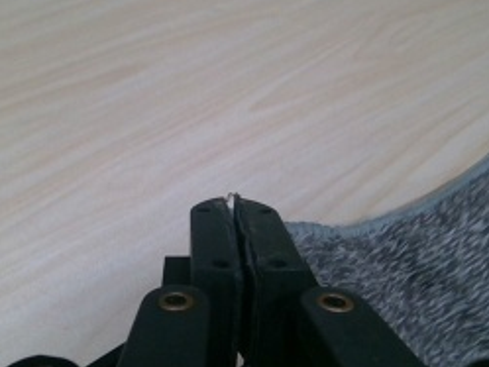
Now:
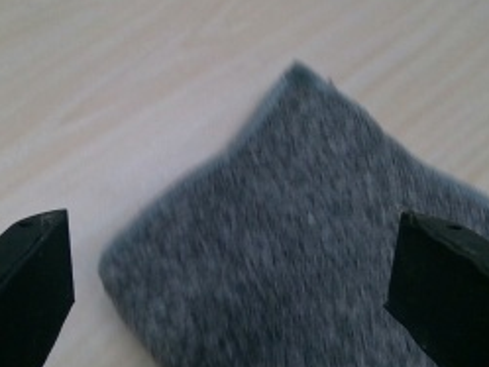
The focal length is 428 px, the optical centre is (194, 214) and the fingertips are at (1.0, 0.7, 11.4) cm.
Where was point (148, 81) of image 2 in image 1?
[325, 83]
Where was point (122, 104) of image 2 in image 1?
[304, 100]
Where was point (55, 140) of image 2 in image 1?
[247, 122]
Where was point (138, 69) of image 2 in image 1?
[315, 73]
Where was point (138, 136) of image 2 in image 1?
[321, 127]
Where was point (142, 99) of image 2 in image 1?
[321, 97]
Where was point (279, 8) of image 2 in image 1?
[436, 36]
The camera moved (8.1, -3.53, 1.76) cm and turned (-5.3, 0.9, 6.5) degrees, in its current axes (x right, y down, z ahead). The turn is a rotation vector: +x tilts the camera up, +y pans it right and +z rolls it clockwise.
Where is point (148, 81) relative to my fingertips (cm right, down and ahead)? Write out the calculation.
In image 1: (325, 83)
Lens distortion: small
Without the rotation = (325, 83) rotated by (5.3, -0.9, -6.5) degrees = (304, 25)
Disparity in x = 304 - 148 = 156 px
Pixels from centre = 304 - 194 = 110 px
Depth = (focal length × move right - pixels from centre × move ahead) / disparity = (428 × 8.1 - 110 × 1.76) / 156 = (3466.8 - 193.6) / 156 = 3273.2 / 156 = 21.0 cm
Right of the camera = (x - centre x) × depth / focal length = (148 - 194) × 21.0 / 428 = -2.3 cm
Down from the camera = (y - centre y) × depth / focal length = (81 - 214) × 21.0 / 428 = -6.5 cm
Offset = (right, down, depth) - fingertips = (-2.3, -6.5, 21.0) - (1.0, 0.7, 11.4) = (-3.3, -7.2, 9.6) cm
Between the fingers? no
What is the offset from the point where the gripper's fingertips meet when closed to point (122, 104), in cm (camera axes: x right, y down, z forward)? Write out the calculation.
In image 1: (304, 100)
Lens distortion: small
Without the rotation = (304, 100) rotated by (5.3, -0.9, -6.5) degrees = (284, 45)
Disparity in x = 284 - 122 = 162 px
Pixels from centre = 284 - 194 = 90 px
Depth = (focal length × move right - pixels from centre × move ahead) / disparity = (428 × 8.1 - 90 × 1.76) / 162 = (3466.8 - 158.4) / 162 = 3308.4 / 162 = 20.4 cm
Right of the camera = (x - centre x) × depth / focal length = (122 - 194) × 20.4 / 428 = -3.4 cm
Down from the camera = (y - centre y) × depth / focal length = (104 - 214) × 20.4 / 428 = -5.2 cm
Offset = (right, down, depth) - fingertips = (-3.4, -5.2, 20.4) - (1.0, 0.7, 11.4) = (-4.4, -5.9, 9.0) cm
Between the fingers? no
